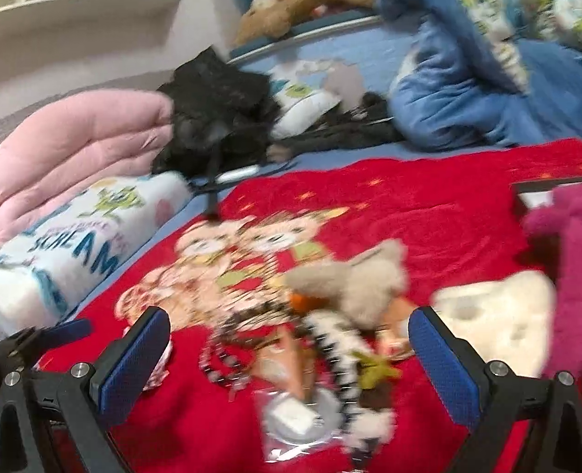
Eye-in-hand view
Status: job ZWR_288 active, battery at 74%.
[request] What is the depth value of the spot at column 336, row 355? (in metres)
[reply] 0.185 m.
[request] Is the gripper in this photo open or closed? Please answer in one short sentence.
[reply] The gripper is open.
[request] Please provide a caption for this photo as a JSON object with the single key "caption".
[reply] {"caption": "A gripper facing a bed with a red patterned blanket, a soft toy and assorted small items"}
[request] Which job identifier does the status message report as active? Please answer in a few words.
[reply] ZWR_288
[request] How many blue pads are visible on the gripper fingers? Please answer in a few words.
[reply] Two blue pads.
